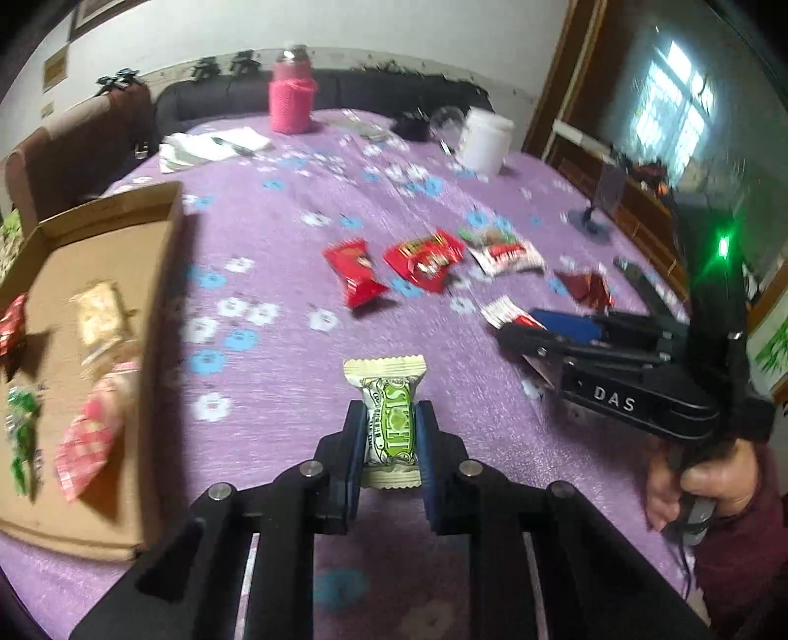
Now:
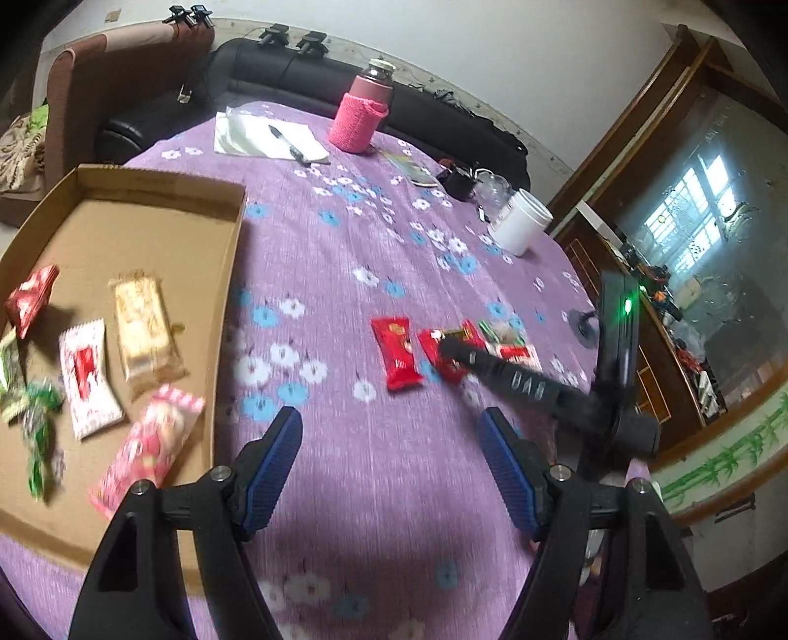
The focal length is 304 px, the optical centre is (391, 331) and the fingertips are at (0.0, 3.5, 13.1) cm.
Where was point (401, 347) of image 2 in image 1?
[357, 265]
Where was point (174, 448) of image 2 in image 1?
[121, 412]
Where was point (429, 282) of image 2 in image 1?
[390, 209]
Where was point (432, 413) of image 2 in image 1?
[414, 330]
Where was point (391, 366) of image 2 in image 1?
[348, 286]
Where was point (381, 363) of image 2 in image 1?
[340, 289]
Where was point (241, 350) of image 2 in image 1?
[188, 315]
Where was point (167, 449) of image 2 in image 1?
[112, 414]
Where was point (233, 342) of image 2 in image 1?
[181, 310]
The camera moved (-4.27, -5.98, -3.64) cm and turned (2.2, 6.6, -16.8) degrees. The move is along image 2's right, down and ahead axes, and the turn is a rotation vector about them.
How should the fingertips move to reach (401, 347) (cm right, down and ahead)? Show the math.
Same point in image 1: (357, 265)
Lens distortion: small
Without the rotation = (357, 265) rotated by (-2.2, -6.6, 16.8) degrees = (341, 264)
Shift in y = 264 − 347 = -83 px
Pixels from centre = 264 − 331 = -67 px
Depth = (focal length × move down − pixels from centre × move ahead) ÷ shift = (304 × (-5.98) − (-67) × (-3.64)) ÷ (-83) = (-1817.92 − 243.88) ÷ (-83) = -2061.8 ÷ (-83) = 24.8 cm
Right of the camera = (x − centre x) × depth ÷ focal length = (401 − 391) × 24.8 ÷ 304 = 0.8 cm
Down from the camera = (y − centre y) × depth ÷ focal length = (347 − 331) × 24.8 ÷ 304 = 1.3 cm
From the fingertips = (right, down, depth) − fingertips = (0.8, 1.3, 24.8) − (0.0, 3.5, 13.1) = (0.8, -2.2, 11.7) cm
If I closed now, would that point be between the fingertips? no
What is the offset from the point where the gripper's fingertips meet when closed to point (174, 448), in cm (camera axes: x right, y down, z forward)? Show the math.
Same point in image 1: (121, 412)
Lens distortion: too large to triangulate
Estimated depth ≈ 12.1 cm
Right of the camera ≈ -11.5 cm
Down from the camera ≈ 6.2 cm
From the fingertips = (right, down, depth) − fingertips = (-11.5, 6.2, 12.1) − (0.0, 3.5, 13.1) = (-11.5, 2.7, -1.0) cm
If I closed now, would that point be between the fingertips? no
